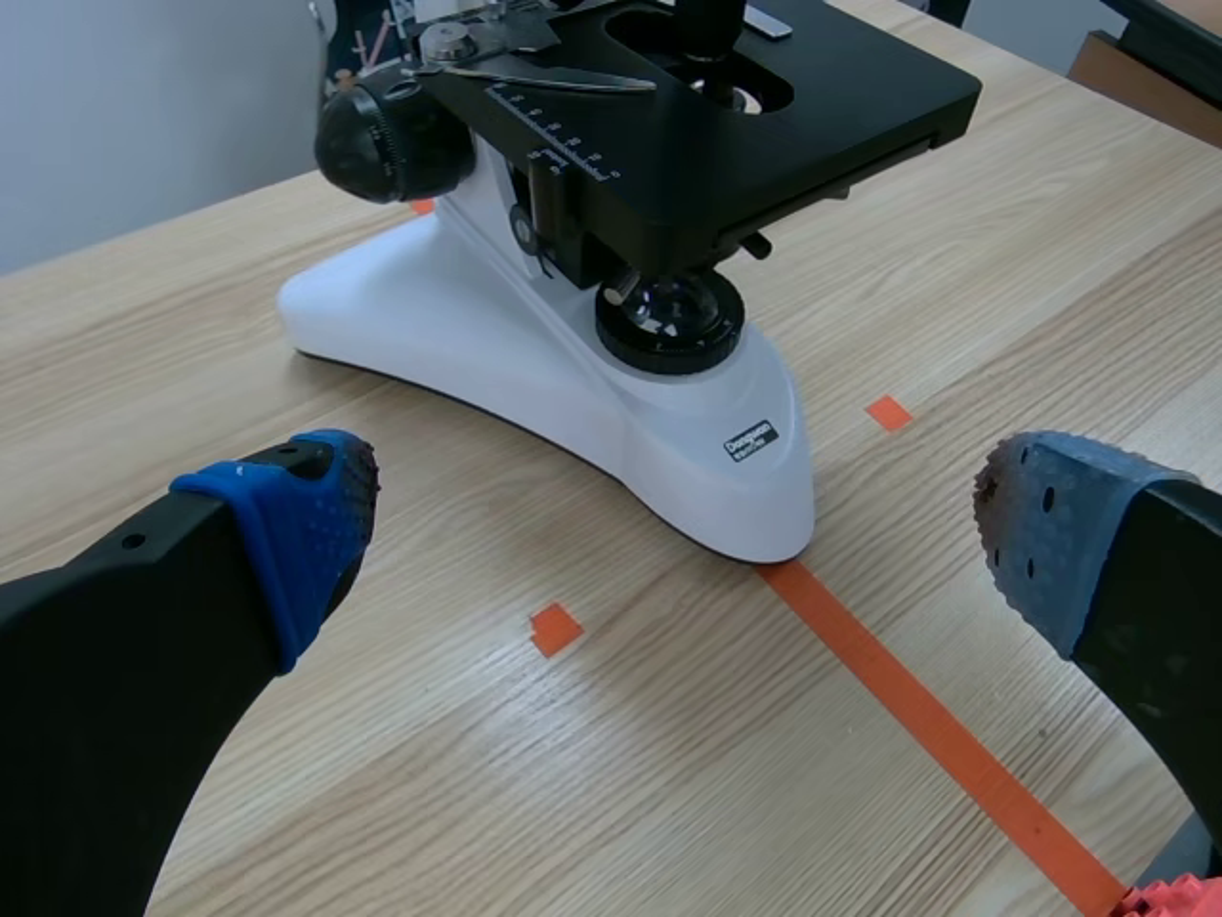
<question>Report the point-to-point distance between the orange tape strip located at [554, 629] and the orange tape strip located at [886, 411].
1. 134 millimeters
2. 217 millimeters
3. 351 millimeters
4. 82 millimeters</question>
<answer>2</answer>
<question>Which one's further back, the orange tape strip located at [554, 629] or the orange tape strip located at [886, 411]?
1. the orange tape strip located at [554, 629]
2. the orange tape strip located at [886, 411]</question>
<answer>2</answer>
